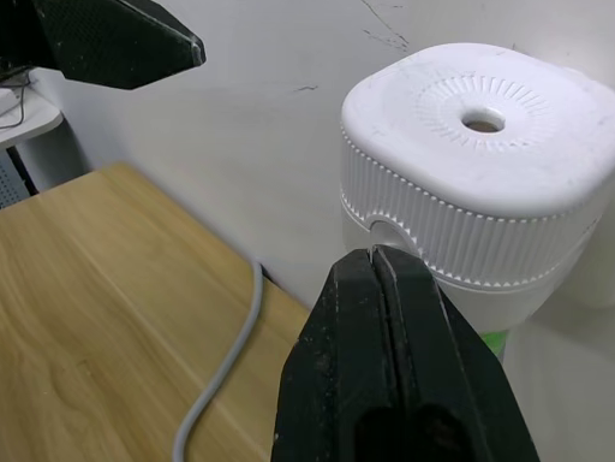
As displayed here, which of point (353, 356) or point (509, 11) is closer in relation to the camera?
point (353, 356)

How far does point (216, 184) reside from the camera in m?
0.41

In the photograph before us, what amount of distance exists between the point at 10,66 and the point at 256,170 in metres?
0.20

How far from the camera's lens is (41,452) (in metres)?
0.31

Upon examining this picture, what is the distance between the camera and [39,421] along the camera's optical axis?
326 mm

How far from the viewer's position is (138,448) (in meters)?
0.31

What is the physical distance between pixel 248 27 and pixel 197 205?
0.23m

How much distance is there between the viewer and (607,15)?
10.6cm

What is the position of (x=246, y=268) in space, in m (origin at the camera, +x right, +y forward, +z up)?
(-0.053, 0.421, -0.034)

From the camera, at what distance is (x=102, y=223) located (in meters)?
0.49

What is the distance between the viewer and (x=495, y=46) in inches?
4.86

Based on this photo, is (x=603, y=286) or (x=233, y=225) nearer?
(x=603, y=286)

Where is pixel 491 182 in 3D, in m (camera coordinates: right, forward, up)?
(0.035, 0.086, 0.009)

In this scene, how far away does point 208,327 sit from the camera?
37.5 centimetres

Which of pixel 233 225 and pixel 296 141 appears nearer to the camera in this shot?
pixel 296 141

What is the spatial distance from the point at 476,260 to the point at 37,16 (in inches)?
5.41

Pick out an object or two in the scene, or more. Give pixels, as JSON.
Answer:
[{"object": "grey cable", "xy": [212, 389]}]
